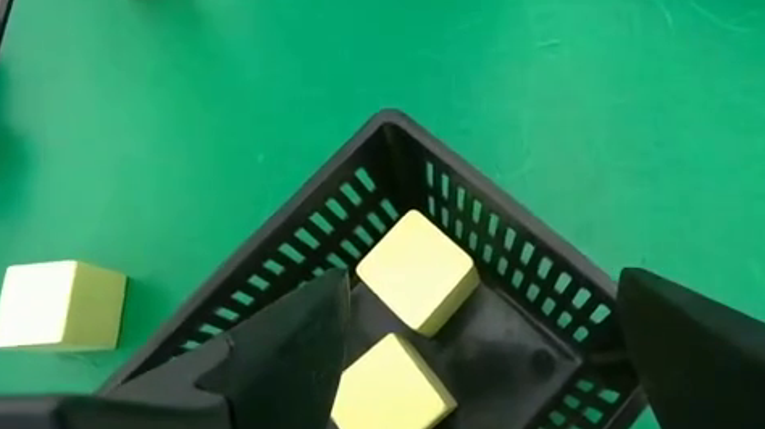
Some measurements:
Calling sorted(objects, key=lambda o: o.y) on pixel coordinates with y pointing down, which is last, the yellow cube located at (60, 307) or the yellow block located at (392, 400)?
the yellow block
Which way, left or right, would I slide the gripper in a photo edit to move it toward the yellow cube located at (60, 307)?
left
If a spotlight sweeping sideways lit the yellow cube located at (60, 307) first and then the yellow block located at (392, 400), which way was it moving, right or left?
right
